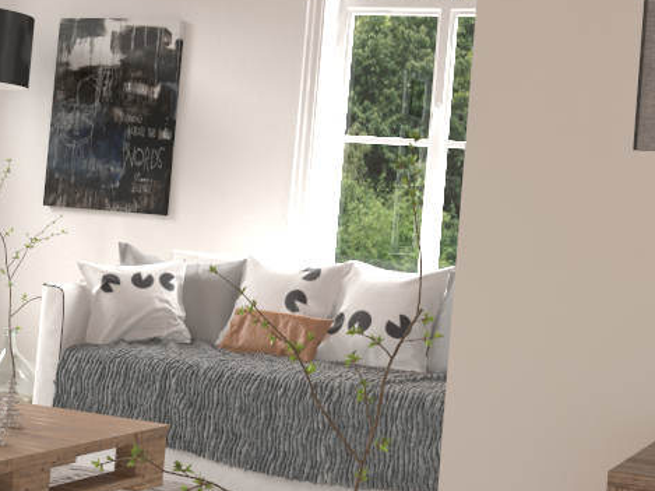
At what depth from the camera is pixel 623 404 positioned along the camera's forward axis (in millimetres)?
1547

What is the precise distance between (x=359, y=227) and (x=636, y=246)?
13.5 feet

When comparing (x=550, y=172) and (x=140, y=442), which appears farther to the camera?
(x=140, y=442)

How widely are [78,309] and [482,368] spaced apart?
3.32 meters

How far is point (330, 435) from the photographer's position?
13.6 feet

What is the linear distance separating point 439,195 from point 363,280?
92cm

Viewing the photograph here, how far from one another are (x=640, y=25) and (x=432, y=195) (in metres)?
3.92

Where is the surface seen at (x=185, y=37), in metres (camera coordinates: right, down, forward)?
(-0.66, -0.97, 5.85)

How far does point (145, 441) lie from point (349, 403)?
2.32 feet

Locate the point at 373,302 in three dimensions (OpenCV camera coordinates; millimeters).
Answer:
(171, 209, 4566)

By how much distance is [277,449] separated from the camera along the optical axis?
4.23 m

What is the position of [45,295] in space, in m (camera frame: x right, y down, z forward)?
(-1.03, 0.18, 4.72)

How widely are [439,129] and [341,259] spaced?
0.76 meters

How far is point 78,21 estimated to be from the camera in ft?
19.9

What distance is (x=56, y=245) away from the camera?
20.2 feet

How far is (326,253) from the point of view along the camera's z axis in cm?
569

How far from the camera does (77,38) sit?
19.9 feet

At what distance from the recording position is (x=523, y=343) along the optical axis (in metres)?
1.61

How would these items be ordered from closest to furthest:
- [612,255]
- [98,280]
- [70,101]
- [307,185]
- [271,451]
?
[612,255] < [271,451] < [98,280] < [307,185] < [70,101]

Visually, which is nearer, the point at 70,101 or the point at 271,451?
the point at 271,451

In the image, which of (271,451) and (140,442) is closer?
(140,442)

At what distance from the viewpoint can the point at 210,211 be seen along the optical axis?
5.77 meters

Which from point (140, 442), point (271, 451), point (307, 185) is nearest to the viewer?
point (140, 442)
